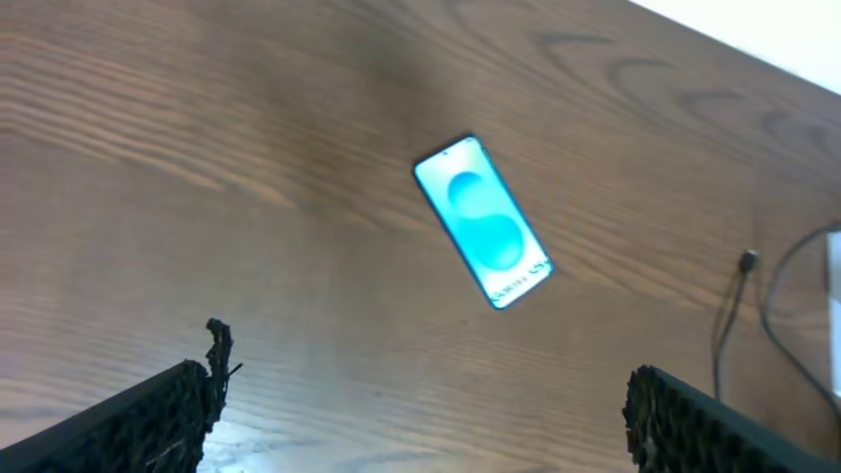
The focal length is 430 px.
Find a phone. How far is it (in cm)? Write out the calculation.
Position in the image: (460, 181)
Opposite edges: (442, 150), (526, 292)
Size in the image = √((526 − 442)² + (292 − 150)²) = 165 px
Physical size ≈ 15.7 cm
Distance from the camera = focal length × physical size / size in the image = 430 × 15.7 / 165 = 40.9 cm
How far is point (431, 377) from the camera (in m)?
0.376
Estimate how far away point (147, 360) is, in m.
0.317
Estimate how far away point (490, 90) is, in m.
0.437
